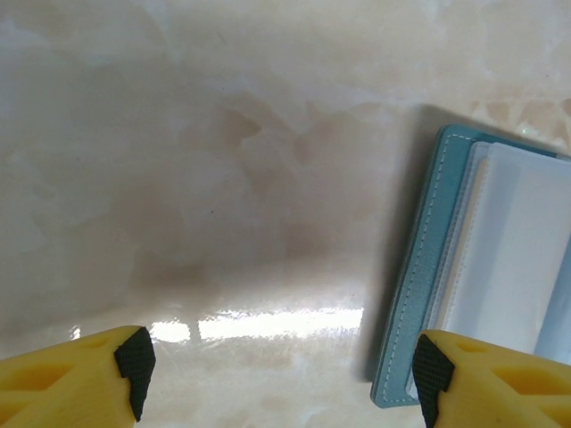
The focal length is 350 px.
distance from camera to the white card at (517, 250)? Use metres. It's 0.137 m away.
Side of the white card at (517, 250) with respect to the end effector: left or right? right
